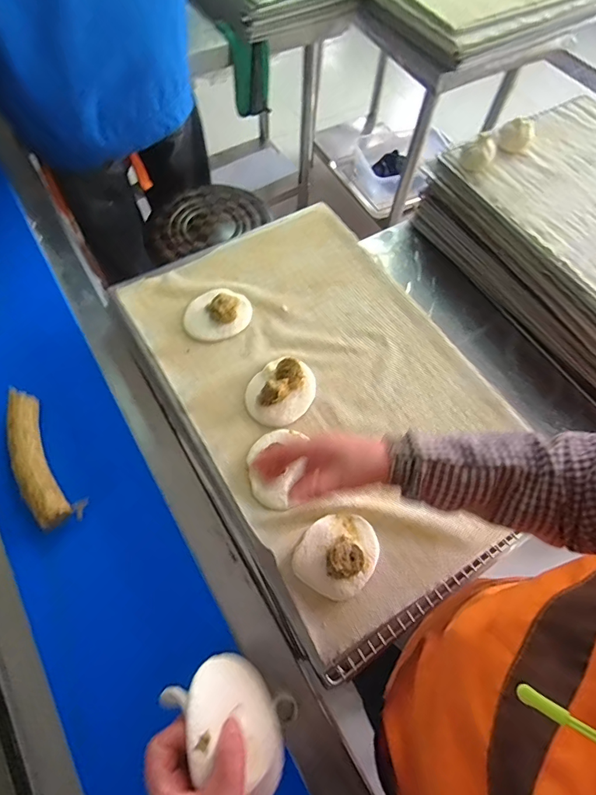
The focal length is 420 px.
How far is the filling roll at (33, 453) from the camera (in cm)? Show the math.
Opposite edges: (12, 387), (77, 518)
Physical size ≈ 19.8 cm
Size in pixels = √((77 − 12)² + (518 − 387)²) = 146 px
Depth = focal length × physical size / size in pixels = 420 × 19.8 / 146 = 57.0 cm
